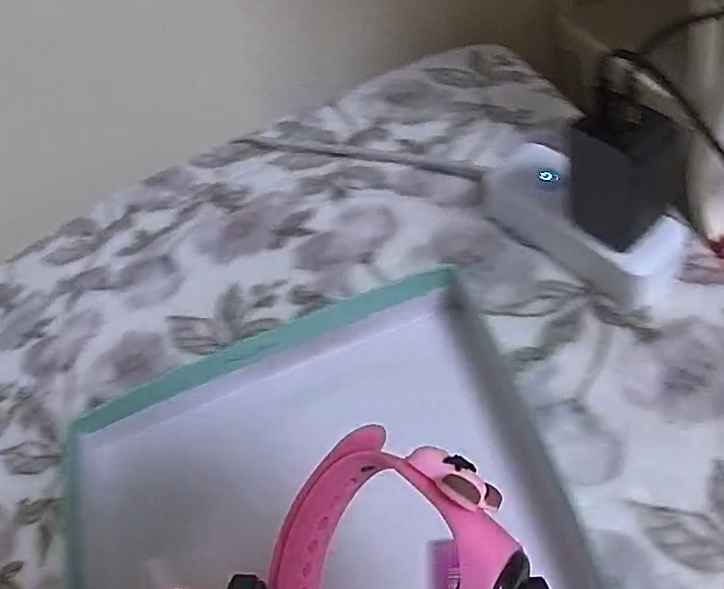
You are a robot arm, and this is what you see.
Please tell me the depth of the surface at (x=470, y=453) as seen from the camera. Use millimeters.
266 millimetres
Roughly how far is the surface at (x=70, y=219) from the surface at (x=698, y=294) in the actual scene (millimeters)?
498 millimetres
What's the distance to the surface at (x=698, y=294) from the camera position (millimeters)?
292 millimetres
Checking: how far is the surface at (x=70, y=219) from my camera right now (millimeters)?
510 millimetres
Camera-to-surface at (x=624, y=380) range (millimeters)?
271 millimetres
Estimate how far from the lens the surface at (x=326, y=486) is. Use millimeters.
118 millimetres
